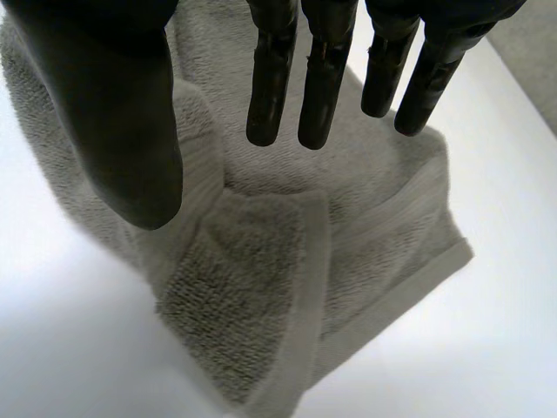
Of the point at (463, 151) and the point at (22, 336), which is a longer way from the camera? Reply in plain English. Comparing how far the point at (463, 151) and the point at (22, 336) are from the camera, the farther is the point at (463, 151).
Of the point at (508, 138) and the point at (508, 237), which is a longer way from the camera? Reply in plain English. Comparing how far the point at (508, 138) and the point at (508, 237) are from the camera, the farther is the point at (508, 138).
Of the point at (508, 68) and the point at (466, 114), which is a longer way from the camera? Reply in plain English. Comparing how far the point at (508, 68) and the point at (466, 114) are from the camera, the farther is the point at (508, 68).
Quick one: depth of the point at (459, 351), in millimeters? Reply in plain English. As far as I can tell, the point at (459, 351) is 279 millimetres from the camera.
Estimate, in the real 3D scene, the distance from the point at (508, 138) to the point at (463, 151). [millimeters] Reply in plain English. The distance separating the point at (508, 138) and the point at (463, 151) is roughly 137 millimetres.
